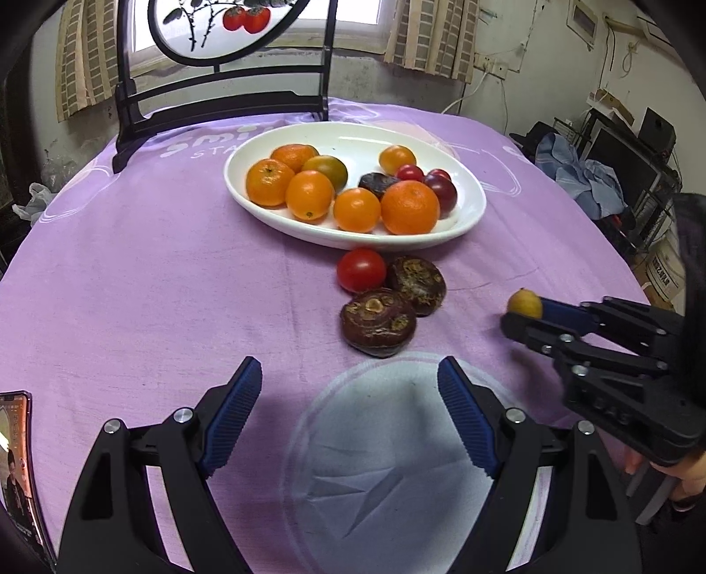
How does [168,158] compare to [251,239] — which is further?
[168,158]

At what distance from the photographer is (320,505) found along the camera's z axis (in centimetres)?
9.8

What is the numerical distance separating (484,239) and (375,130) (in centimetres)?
20.8

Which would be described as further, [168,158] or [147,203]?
[168,158]

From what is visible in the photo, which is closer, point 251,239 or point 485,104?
point 251,239

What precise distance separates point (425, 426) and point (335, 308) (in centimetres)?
8.9

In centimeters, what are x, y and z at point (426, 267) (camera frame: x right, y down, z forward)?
(5.1, -1.5, 17.3)

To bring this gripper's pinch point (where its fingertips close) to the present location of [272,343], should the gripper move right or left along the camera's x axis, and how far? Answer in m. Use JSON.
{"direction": "left", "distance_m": 0.043}

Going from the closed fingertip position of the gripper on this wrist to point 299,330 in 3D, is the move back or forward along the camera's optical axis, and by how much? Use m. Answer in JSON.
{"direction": "forward", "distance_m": 0.026}

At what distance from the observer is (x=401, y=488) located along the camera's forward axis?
10.7 cm

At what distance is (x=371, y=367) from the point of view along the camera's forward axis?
0.15m

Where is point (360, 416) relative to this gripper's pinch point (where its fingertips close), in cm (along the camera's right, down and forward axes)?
(0.6, 3.0, -0.1)

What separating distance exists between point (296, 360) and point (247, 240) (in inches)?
4.18

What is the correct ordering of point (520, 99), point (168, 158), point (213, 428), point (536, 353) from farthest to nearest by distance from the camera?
1. point (520, 99)
2. point (168, 158)
3. point (536, 353)
4. point (213, 428)

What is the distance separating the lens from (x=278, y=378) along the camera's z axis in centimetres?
13.7

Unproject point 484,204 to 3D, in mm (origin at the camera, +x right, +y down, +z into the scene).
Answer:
(121, -77, 213)

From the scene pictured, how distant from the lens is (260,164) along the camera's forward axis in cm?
19.8

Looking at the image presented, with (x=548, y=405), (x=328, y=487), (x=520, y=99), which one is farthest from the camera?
(x=520, y=99)

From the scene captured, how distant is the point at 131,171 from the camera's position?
0.26 metres

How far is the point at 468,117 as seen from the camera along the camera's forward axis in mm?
942

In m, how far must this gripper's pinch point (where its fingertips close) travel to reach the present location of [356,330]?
0.02

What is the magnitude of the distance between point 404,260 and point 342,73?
993mm

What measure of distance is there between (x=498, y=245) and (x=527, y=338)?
13.9 centimetres

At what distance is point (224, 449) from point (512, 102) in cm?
148.4

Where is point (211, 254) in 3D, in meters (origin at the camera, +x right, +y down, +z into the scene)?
(-0.104, -0.028, 0.186)

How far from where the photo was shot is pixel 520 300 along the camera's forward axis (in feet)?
0.47

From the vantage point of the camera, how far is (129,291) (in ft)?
0.51
